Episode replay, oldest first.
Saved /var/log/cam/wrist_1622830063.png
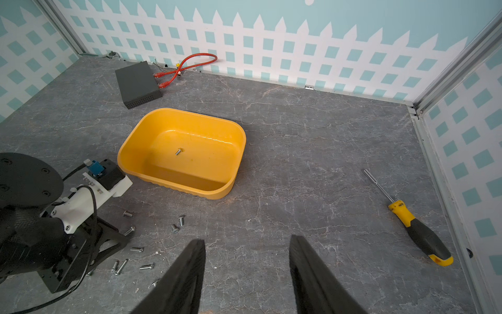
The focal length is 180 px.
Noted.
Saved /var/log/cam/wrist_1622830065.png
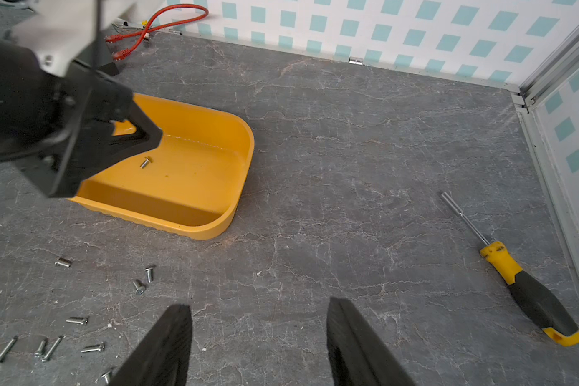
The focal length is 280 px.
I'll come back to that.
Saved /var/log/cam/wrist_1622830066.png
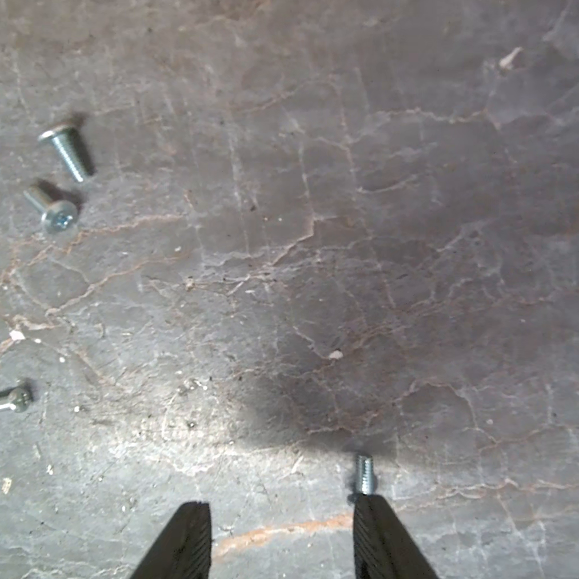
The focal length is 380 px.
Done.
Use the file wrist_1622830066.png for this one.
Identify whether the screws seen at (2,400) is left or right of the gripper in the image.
Left.

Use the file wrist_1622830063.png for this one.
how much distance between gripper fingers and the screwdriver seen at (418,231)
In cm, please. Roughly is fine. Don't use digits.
Thirty-nine centimetres.

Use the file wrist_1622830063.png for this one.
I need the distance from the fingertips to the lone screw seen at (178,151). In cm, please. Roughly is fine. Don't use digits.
Thirty-seven centimetres.

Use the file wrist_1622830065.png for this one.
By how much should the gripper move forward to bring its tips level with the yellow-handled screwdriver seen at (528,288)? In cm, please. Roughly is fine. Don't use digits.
Seventeen centimetres.

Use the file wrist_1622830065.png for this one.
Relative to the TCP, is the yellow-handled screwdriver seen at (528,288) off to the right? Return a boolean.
True

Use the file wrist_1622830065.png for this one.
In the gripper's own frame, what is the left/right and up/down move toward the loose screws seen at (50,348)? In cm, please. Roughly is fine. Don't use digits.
Left: twenty-three centimetres / down: twenty-one centimetres.

